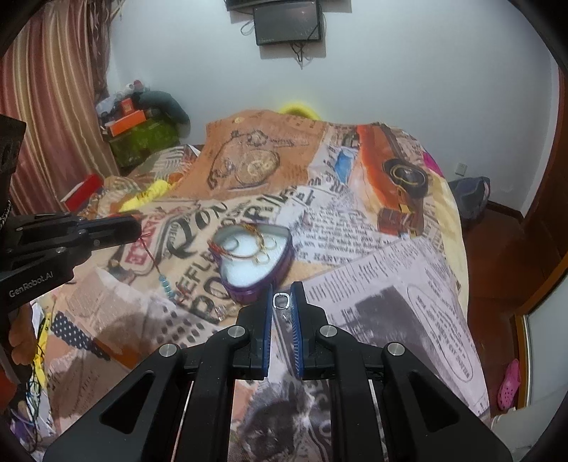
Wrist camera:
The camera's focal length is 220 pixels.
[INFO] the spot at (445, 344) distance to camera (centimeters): 15.0
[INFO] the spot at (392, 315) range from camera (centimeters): 19.3
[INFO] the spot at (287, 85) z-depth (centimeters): 116.4
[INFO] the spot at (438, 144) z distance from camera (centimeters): 107.2
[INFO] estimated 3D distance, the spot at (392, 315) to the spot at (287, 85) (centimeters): 142.3
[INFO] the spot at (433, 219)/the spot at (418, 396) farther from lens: spot at (433, 219)
